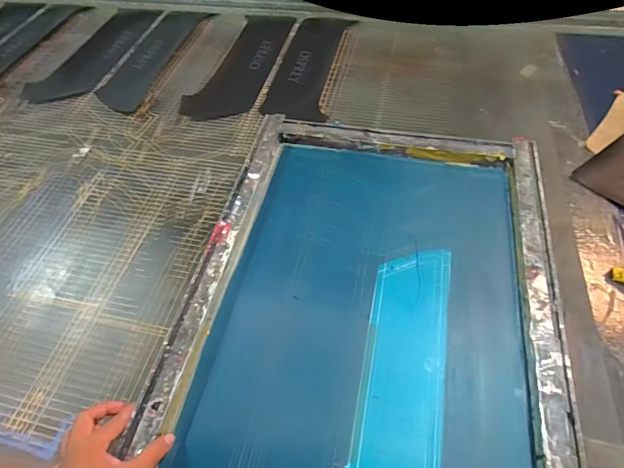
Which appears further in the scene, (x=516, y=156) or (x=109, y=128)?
(x=109, y=128)

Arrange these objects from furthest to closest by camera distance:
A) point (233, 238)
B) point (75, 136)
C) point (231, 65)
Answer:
point (231, 65) > point (75, 136) > point (233, 238)

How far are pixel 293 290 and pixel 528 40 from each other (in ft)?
2.654

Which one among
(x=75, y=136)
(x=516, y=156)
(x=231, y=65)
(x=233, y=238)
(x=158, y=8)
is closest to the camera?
(x=233, y=238)

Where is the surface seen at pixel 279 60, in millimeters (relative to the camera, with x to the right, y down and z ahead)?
(-78, -416, 934)

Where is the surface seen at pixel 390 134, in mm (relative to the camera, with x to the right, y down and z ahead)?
(147, -187, 730)

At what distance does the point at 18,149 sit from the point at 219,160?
1.413ft

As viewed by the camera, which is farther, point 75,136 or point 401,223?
point 75,136

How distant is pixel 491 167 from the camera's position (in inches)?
27.27

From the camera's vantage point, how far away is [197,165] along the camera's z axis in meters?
0.742

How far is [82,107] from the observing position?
87.6 cm

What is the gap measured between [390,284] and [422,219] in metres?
0.137

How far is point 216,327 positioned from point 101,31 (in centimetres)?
96.9

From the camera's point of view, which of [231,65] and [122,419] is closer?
[122,419]

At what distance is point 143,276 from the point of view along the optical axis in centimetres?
60.8

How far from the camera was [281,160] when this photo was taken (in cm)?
73.4

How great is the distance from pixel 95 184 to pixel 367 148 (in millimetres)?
515

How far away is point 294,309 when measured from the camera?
0.557m

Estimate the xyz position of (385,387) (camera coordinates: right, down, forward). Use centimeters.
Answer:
(9.1, 19.3, 48.7)

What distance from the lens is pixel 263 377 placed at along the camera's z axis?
1.654 feet

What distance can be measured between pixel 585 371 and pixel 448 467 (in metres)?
0.218

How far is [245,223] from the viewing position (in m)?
0.647

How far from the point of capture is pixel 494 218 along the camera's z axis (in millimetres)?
627
